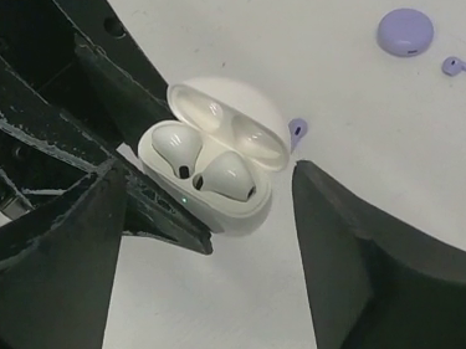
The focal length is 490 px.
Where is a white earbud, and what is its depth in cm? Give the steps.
Pixel: (178, 142)
Edge pixels: (164, 126), (194, 164)
Size in the image = √((194 - 164)² + (164 - 126)²) = 48 px
Real size ≈ 1.6 cm
Distance from the camera = focal length · real size / size in the image = 490 · 1.6 / 48 = 16.3 cm
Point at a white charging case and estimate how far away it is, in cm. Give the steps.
Pixel: (233, 116)
Edge pixels: (186, 207), (253, 88)
Size in the image = √((253 - 186)² + (207 - 88)²) = 137 px
Real size ≈ 4.4 cm
Distance from the camera = focal length · real size / size in the image = 490 · 4.4 / 137 = 15.7 cm
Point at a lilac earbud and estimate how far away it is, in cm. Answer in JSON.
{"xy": [454, 66], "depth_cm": 42.5}
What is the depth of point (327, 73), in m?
0.453
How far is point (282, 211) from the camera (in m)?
0.389
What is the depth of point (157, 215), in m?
0.164
